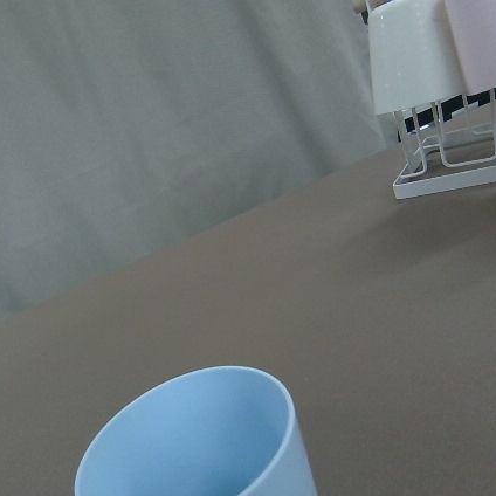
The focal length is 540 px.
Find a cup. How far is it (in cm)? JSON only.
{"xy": [193, 468], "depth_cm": 22.0}
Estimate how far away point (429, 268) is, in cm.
37.4
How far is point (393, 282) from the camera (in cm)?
37.8
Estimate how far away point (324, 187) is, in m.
0.627
